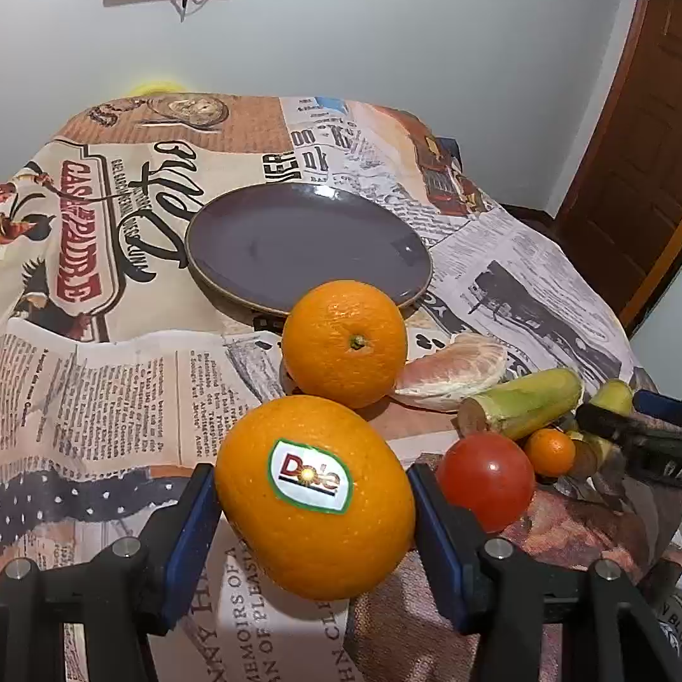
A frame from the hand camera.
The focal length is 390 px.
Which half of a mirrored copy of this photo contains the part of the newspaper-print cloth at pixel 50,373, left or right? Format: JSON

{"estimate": "right"}

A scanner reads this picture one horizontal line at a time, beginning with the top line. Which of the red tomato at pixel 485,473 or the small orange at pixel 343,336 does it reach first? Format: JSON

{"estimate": "the small orange"}

